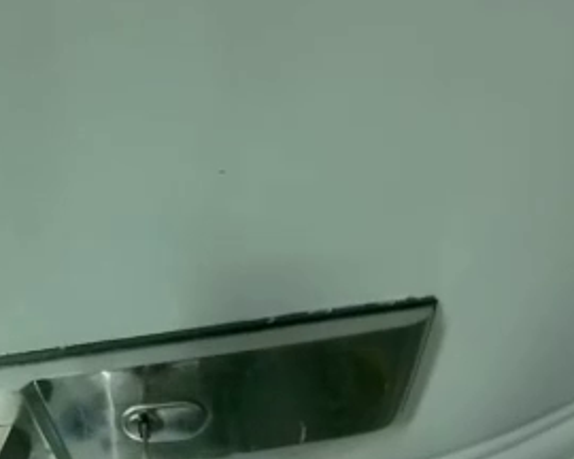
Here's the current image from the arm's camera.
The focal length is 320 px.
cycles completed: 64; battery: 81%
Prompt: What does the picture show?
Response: A close-up of a smooth, pale grey-green surface with a shiny metal panel at the bottom that has a small oval fitting on it.

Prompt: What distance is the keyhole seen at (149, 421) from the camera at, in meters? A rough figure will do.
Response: 0.10

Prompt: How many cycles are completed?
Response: 64 cycles

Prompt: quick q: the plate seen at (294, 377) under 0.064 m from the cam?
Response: No.

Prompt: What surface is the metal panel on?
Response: It is on a smooth, plain, pale grey-green surface.

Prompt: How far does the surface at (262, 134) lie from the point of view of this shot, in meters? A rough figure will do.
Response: 0.10

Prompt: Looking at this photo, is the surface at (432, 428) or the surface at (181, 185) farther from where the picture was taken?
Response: surface at (432, 428)

